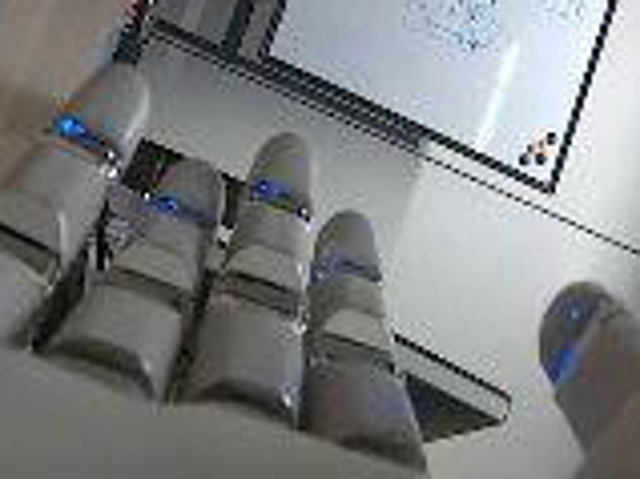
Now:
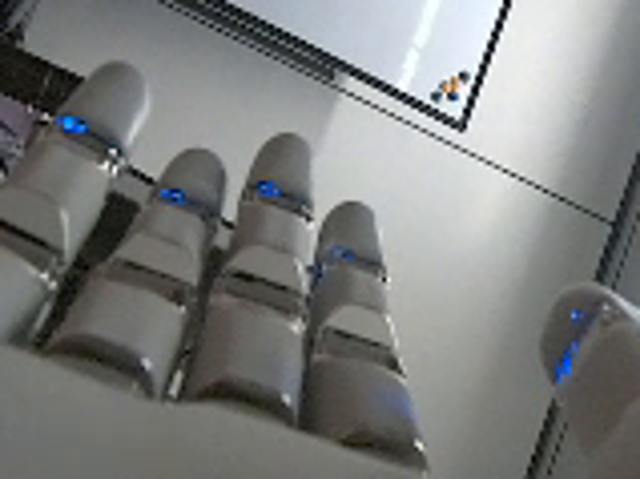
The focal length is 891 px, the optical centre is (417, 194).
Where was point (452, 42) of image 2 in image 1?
[538, 103]
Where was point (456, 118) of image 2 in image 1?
[545, 182]
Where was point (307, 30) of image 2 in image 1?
[391, 98]
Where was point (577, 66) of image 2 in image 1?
out of view
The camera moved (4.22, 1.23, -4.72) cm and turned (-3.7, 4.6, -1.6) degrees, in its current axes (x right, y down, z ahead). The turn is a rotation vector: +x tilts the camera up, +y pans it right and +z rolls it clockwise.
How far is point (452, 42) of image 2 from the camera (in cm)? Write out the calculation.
In image 1: (538, 103)
Lens distortion: small, but non-square pixels can throw off triangulation
Depth ≈ 231.4 cm
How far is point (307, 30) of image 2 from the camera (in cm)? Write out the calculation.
In image 1: (391, 98)
Lens distortion: small, but non-square pixels can throw off triangulation
Depth ≈ 218.5 cm
